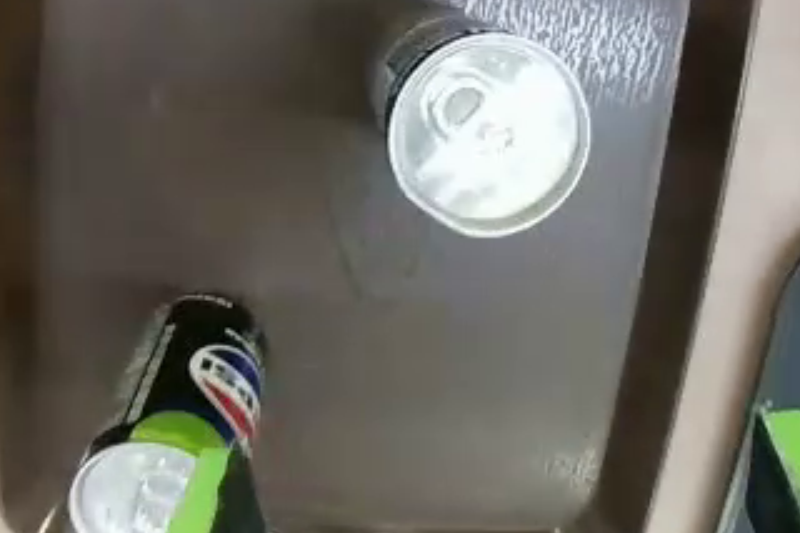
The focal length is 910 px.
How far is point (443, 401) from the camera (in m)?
0.372
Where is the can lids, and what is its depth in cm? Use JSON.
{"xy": [486, 128], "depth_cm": 22.5}
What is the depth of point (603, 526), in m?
0.394
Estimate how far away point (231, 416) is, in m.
0.271
